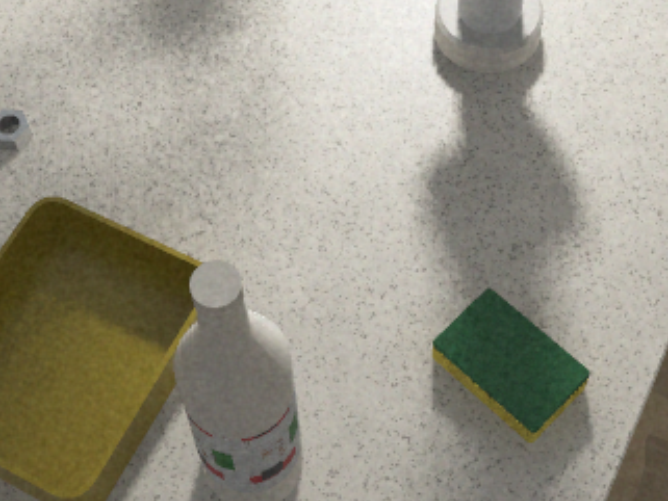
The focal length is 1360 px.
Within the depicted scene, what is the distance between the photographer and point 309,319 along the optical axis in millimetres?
1104

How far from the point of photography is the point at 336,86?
1207 millimetres

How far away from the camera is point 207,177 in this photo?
1.17m

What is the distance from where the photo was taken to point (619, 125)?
1182 mm

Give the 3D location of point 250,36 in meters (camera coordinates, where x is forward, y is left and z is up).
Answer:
(1.235, 0.076, 0.196)

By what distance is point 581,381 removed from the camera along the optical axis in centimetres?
104.4

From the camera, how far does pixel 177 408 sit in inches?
42.15

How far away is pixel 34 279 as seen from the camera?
1121mm

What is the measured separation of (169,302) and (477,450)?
10.62 inches

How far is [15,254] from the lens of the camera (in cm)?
110.4

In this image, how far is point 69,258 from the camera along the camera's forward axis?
112.9 cm

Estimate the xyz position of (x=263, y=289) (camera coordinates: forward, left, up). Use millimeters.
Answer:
(1116, 58, -32)

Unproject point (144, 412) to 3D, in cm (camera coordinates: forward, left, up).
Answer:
(103.6, 14.3, -12.1)

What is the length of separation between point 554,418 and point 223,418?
0.30m
